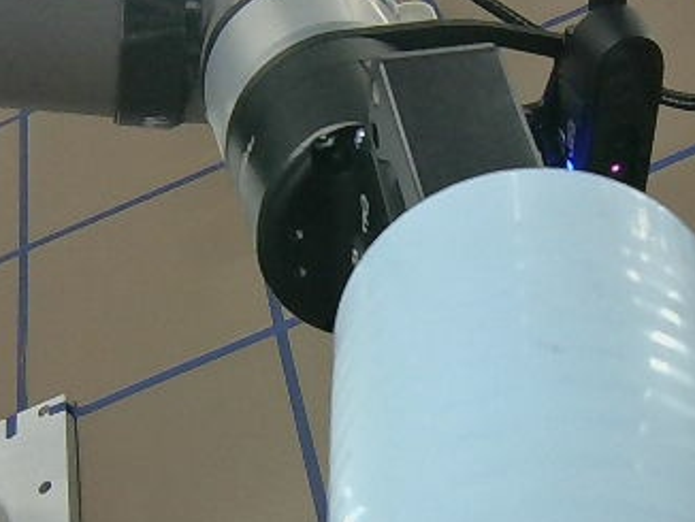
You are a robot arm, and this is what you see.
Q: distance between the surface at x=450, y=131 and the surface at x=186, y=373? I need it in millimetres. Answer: My estimate is 683 millimetres.
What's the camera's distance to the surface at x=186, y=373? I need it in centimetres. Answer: Somewhere near 85.5 centimetres.
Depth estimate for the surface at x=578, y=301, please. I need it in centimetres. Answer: 13.9 centimetres or so.
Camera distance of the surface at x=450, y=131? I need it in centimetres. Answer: Around 20.2 centimetres.
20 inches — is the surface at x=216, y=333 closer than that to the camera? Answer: No
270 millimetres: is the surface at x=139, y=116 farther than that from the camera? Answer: Yes
